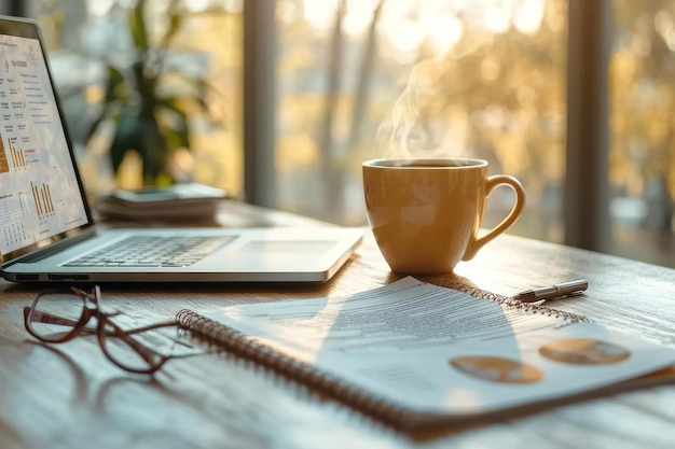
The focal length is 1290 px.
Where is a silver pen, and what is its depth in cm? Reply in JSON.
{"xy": [553, 291], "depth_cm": 97.6}
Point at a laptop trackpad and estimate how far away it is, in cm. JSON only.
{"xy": [288, 248], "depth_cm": 112.7}
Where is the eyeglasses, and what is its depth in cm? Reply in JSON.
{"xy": [74, 320], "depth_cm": 91.6}
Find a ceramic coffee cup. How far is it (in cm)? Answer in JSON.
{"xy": [431, 210], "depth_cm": 104.0}
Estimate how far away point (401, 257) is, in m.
1.059
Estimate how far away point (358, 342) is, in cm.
83.0
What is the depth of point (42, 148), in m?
1.125
